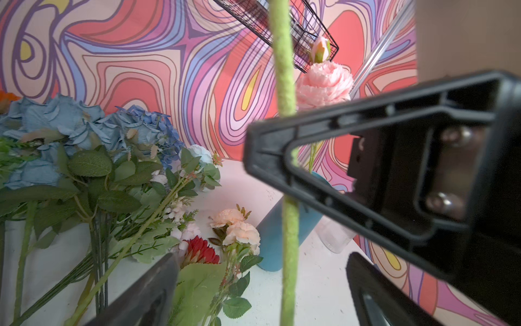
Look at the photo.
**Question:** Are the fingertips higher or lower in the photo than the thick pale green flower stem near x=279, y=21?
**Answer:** lower

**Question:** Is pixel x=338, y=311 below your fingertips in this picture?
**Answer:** yes

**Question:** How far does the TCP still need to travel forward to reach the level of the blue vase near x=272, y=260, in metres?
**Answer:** 0.189 m

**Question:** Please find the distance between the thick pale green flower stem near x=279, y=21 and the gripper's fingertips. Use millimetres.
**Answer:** 100 mm

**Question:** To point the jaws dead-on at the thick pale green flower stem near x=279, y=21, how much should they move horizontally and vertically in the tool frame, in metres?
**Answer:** 0.007 m to the right; 0.099 m up

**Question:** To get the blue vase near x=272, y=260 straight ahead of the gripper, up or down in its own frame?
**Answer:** down

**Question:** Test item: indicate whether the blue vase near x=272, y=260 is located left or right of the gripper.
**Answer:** right

